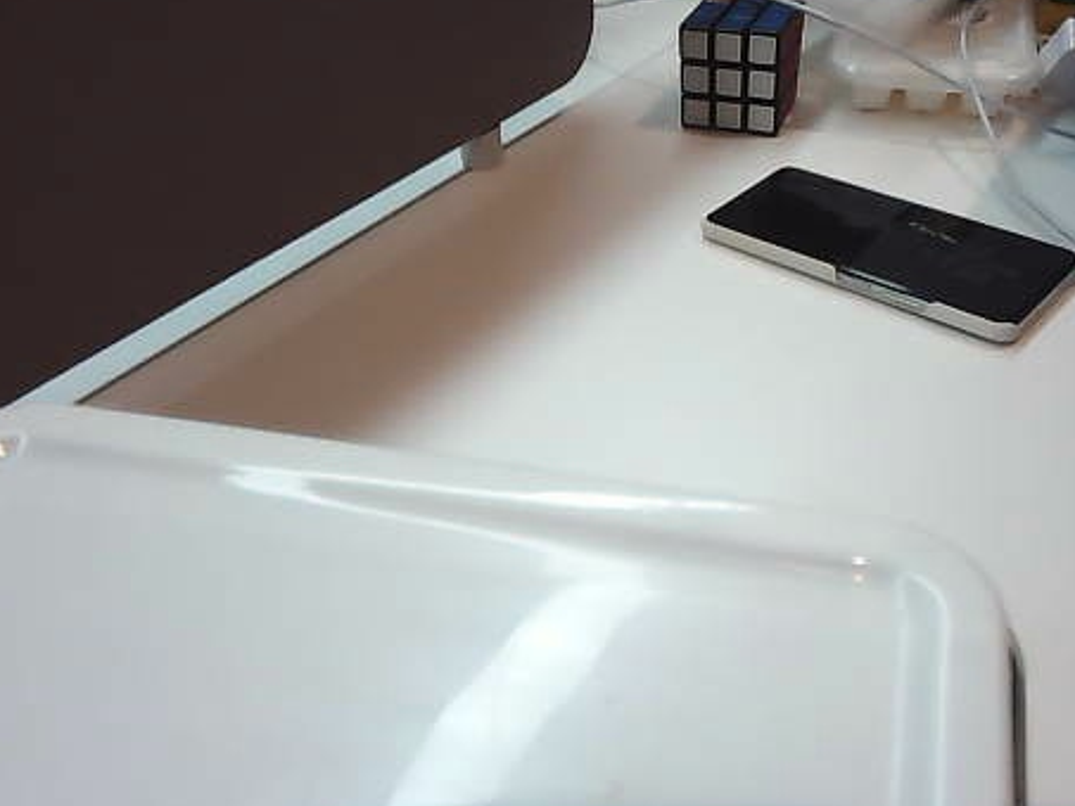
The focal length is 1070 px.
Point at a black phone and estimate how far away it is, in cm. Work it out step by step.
Position in the image: (964, 273)
Endpoints: (729, 202), (1049, 301)
Apparent size = √((1049 - 729)² + (301 - 202)²) = 335 px
Real size ≈ 15.7 cm
Distance = focal length · real size / apparent size = 1070 · 15.7 / 335 = 50.1 cm
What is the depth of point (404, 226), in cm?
53.4
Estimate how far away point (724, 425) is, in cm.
41.3
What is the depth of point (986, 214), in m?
0.526
